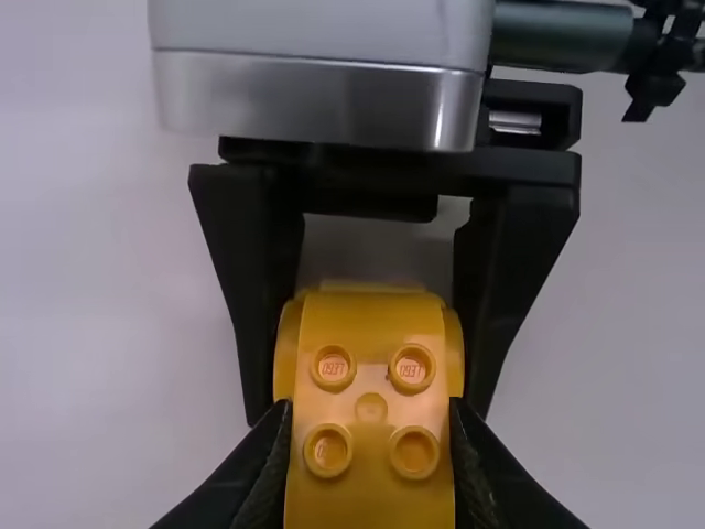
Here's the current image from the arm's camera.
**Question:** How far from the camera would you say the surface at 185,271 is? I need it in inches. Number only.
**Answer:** 6.7

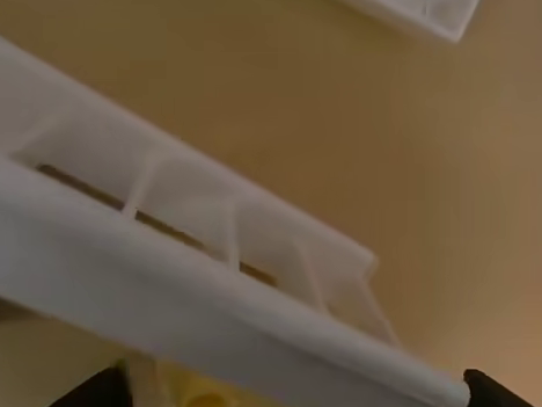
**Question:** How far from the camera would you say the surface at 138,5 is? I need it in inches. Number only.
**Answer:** 3.1

